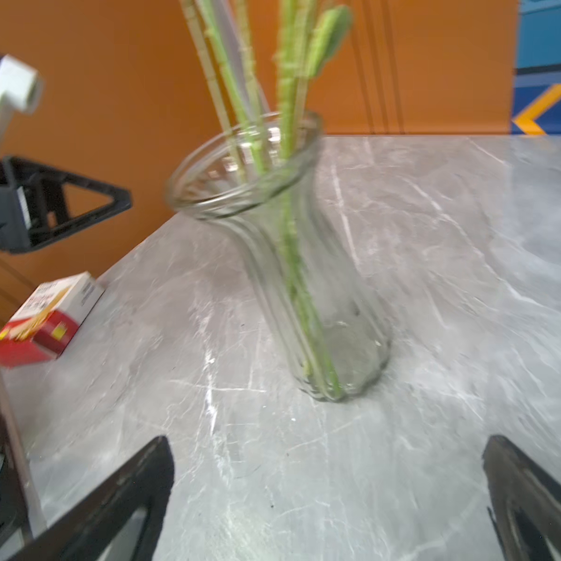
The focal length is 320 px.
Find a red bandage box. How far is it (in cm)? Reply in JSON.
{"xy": [34, 337], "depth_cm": 45.5}
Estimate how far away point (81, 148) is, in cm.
60.3
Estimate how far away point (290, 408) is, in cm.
30.4
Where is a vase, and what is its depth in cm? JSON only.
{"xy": [246, 190], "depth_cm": 15.1}
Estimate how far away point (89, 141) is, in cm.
61.0
